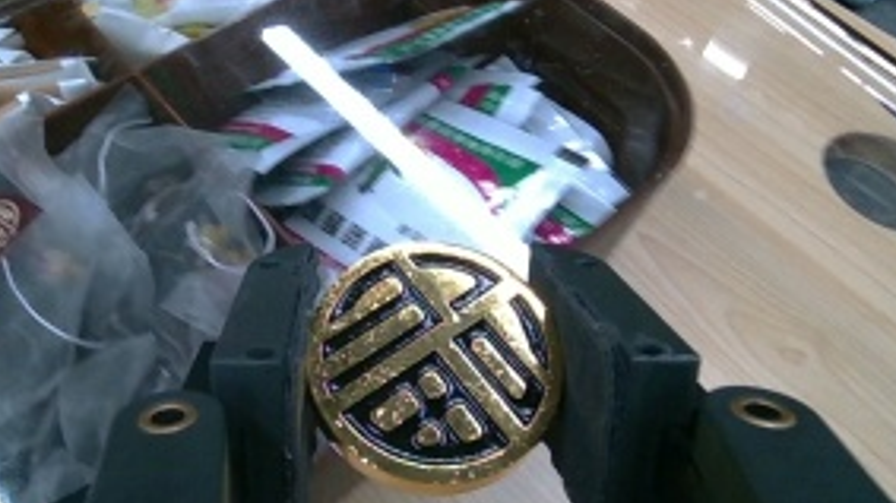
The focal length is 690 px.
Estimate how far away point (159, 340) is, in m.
0.159
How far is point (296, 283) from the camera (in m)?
0.090
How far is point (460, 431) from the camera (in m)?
0.083
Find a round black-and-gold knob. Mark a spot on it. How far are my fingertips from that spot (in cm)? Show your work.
Where the fingertips would meet: at (417, 289), depth ≈ 11.2 cm
Round black-and-gold knob: at (432, 365), depth ≈ 8.7 cm
Forward = object depth - fingertip depth = 8.7 - 11.2 = -2.5 cm
Right of the fingertips ≈ 0.0 cm
Down from the fingertips ≈ 0.8 cm
Total distance = sqrt(forward^2 + right^2 + down^2) = sqrt((-2.5)^2 + 0.0^2 + 0.8^2) = 2.6 cm
